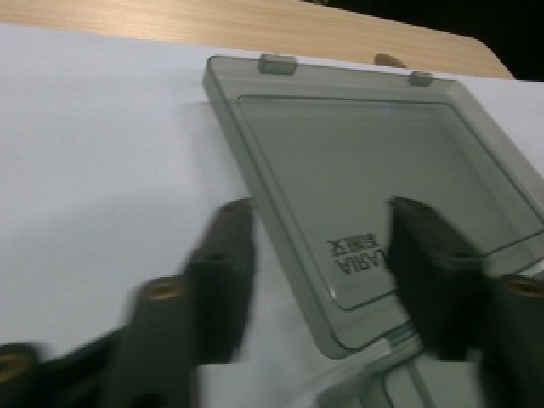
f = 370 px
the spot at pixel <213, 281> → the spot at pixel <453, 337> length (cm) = 5
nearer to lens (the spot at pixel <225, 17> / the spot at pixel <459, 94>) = spot at pixel <225, 17>
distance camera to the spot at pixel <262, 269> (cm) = 14
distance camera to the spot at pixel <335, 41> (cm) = 32
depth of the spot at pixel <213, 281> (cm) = 7
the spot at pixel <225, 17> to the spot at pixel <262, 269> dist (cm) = 20
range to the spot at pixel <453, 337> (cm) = 7
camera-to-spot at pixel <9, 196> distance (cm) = 12
